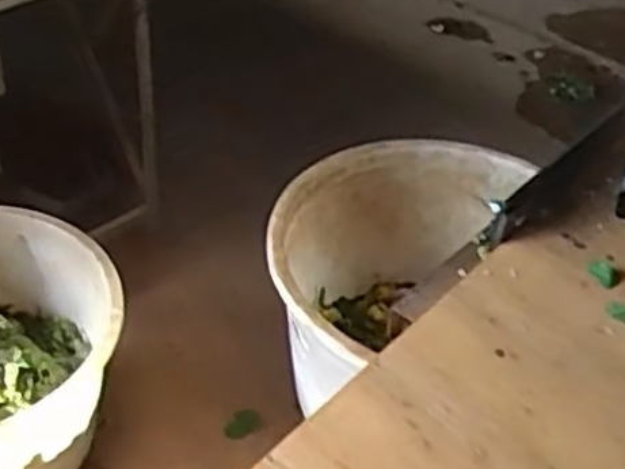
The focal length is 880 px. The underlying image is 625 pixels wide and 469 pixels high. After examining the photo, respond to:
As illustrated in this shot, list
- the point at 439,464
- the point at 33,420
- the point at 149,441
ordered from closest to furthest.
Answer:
the point at 439,464 < the point at 33,420 < the point at 149,441

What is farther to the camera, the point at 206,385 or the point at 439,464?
the point at 206,385

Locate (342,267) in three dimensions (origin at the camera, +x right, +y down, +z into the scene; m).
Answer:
(0.068, 0.077, 2.040)

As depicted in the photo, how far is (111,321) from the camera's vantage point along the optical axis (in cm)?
157.4

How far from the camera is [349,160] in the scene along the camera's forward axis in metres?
1.82

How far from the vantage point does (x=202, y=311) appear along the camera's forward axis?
206.9cm

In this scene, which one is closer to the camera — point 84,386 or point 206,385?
point 84,386

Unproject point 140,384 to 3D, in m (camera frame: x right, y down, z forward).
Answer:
(-0.381, 0.331, 1.936)

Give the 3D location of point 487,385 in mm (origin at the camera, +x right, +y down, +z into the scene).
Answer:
(183, 159, 940)

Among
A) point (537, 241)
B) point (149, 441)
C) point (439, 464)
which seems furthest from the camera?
point (149, 441)

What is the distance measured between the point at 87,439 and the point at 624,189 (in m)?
1.10

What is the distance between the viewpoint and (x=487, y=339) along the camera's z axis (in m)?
1.00

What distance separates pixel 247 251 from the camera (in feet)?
7.02

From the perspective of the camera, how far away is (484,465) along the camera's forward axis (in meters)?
0.86

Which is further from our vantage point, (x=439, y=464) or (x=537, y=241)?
(x=537, y=241)

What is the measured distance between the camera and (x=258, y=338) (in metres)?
1.98

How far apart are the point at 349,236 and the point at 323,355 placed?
51.8cm

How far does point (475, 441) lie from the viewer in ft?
2.89

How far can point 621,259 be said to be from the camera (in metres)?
1.12

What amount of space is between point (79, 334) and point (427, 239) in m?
0.79

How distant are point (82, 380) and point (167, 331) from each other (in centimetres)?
49.9

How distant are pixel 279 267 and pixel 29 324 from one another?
2.093ft

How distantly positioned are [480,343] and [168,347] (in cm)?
114.7
